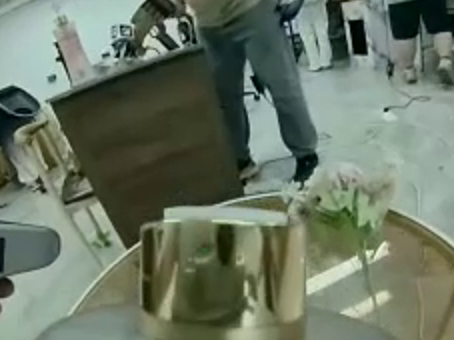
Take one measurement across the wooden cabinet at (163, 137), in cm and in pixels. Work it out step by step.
Real size ≈ 45.1 cm
Edges: (86, 174), (218, 111)
Size in the image = sqrt((218 - 86)^2 + (174 - 111)^2) = 146 px
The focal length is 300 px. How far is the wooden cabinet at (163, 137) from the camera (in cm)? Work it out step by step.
Depth = focal length * real size / size in the image = 300 * 45.1 / 146 = 92.7 cm
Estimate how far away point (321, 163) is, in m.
1.589
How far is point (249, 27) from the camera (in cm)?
115.4
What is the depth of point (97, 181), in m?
0.892
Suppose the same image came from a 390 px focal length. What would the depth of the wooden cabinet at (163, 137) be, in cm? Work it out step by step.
Depth = focal length * real size / size in the image = 390 * 45.1 / 146 = 120.5 cm
